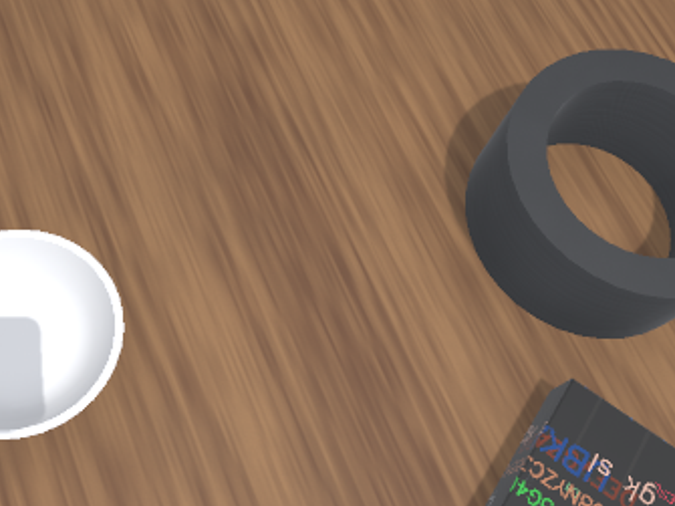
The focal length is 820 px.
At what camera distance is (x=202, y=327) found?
314mm

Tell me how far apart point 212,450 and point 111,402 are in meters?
0.041

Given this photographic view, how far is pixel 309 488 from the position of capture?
297mm

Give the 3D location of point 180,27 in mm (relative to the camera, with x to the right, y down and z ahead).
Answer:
(-71, -101, 367)

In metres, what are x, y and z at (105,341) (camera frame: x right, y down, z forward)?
(-0.083, 0.032, 0.290)

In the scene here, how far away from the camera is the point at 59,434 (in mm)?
288

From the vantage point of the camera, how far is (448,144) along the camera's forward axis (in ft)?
1.205

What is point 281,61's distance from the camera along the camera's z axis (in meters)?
0.369

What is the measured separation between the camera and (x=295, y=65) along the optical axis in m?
0.370

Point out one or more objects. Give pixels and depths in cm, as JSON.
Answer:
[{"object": "bowl", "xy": [11, 333], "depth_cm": 29.5}]

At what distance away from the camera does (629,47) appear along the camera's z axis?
40.8 cm

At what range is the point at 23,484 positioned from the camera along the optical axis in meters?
0.279
